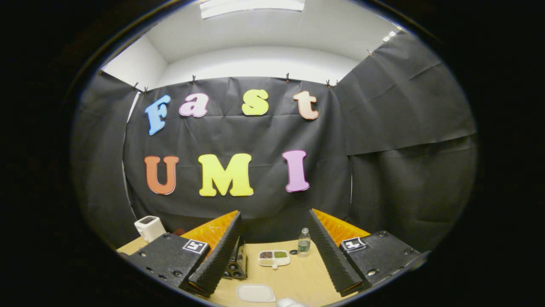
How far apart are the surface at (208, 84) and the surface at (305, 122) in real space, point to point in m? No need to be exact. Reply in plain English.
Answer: The surface at (208, 84) and the surface at (305, 122) sit about 0.85 m from each other.
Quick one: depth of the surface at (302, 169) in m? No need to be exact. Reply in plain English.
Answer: The z-distance from the camera to the surface at (302, 169) is 0.90 m.
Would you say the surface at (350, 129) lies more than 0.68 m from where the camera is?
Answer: yes
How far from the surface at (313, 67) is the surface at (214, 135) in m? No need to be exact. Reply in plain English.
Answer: The vector from the surface at (214, 135) to the surface at (313, 67) has a length of 1.30 m.
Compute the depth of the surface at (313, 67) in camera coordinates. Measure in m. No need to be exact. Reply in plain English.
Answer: The depth at the surface at (313, 67) is 1.13 m.
